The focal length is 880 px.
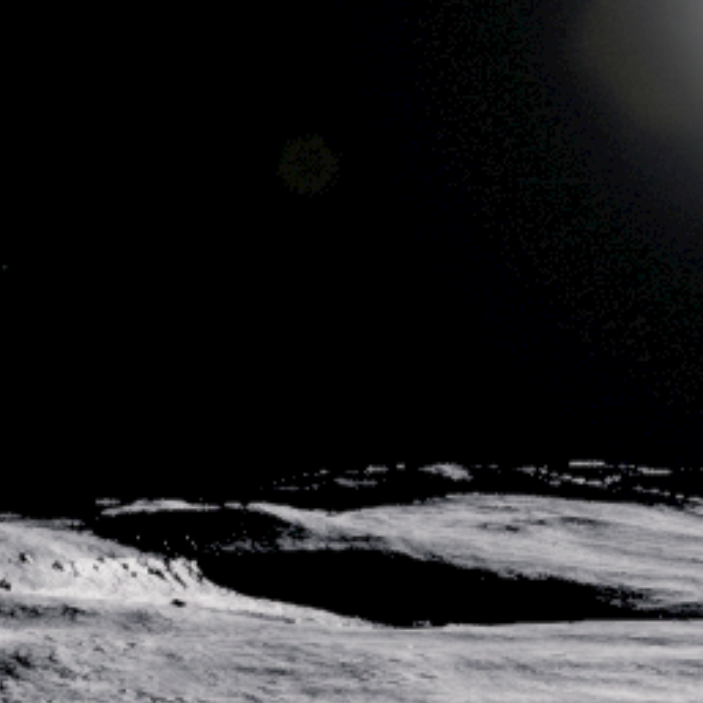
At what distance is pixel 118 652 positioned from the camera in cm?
5642

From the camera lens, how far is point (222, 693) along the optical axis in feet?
148

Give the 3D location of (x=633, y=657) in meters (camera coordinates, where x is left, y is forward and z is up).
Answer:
(-15.49, 61.70, -18.03)

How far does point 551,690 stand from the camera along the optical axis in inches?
1902

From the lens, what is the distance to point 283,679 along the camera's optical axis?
50.2 m

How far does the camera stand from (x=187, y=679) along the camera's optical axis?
49.2 meters

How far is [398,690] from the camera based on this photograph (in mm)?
47303

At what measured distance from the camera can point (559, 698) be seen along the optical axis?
45.1 meters

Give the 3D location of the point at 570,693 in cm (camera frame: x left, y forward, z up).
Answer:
(-911, 4740, -1569)

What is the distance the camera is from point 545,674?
5396cm

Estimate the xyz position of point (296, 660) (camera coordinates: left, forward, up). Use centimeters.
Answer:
(429, 5639, -1837)

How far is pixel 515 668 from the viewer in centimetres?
5569
